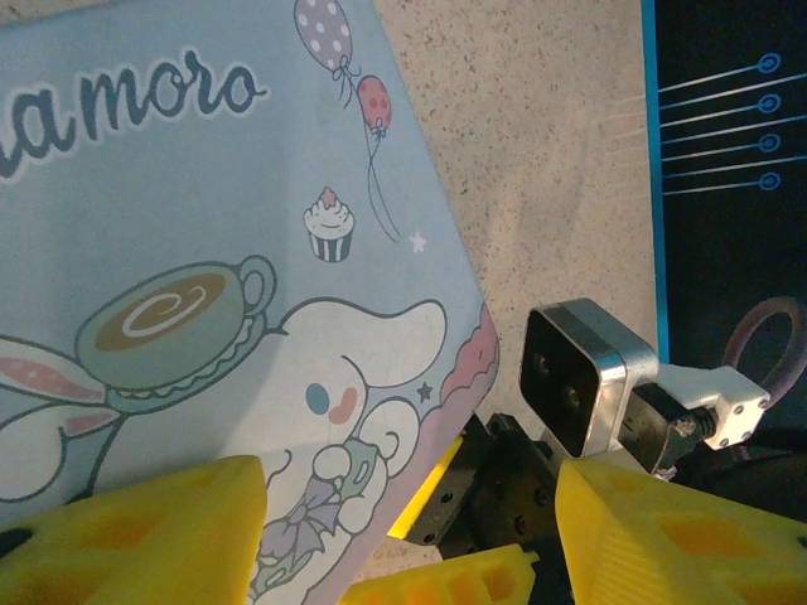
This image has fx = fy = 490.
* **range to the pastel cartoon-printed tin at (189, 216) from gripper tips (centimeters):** 6.4
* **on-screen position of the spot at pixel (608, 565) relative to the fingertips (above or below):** below
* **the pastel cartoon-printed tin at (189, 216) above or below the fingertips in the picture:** above
